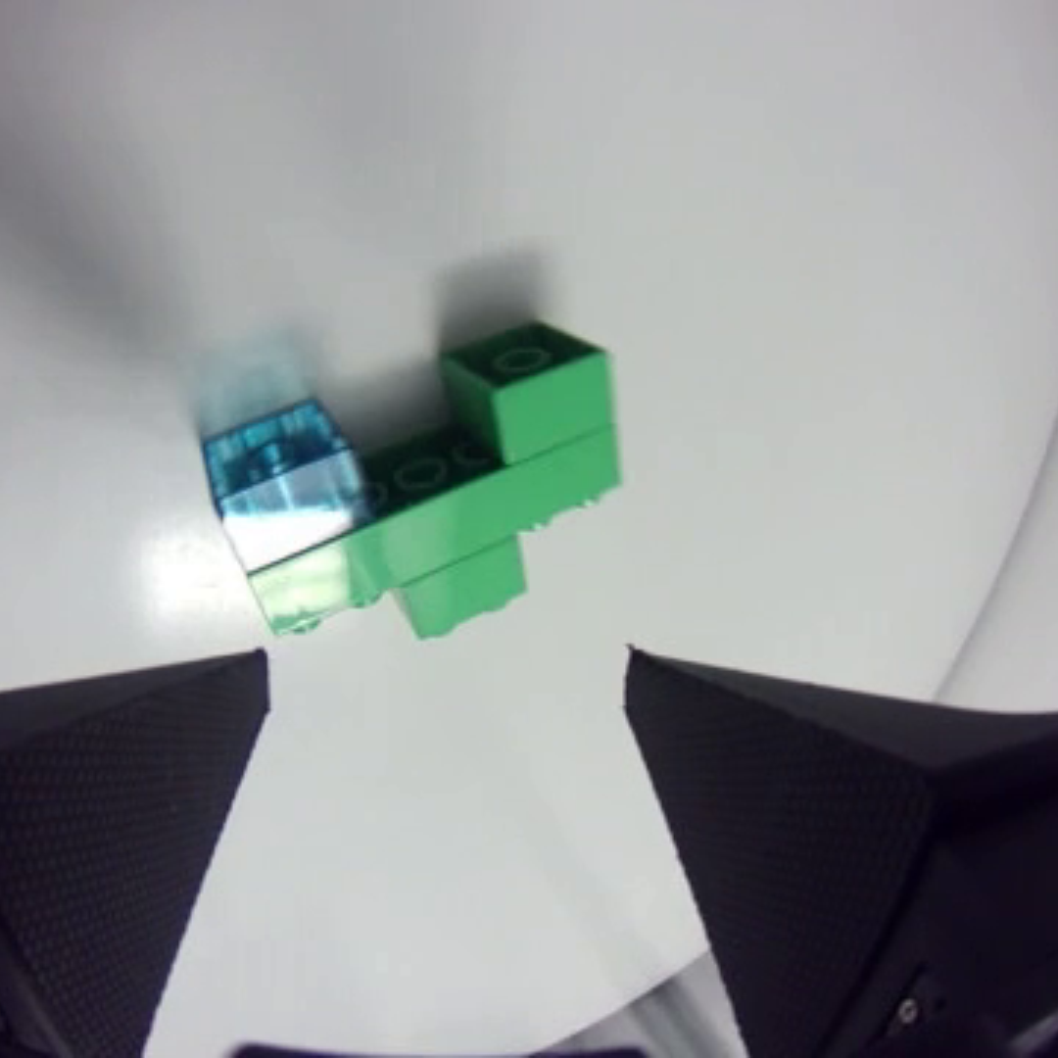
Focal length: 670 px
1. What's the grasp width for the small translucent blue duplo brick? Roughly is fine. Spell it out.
three centimetres
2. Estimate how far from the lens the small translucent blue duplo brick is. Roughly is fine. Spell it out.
fourteen centimetres
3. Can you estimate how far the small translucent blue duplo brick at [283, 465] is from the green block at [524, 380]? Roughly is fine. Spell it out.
six centimetres
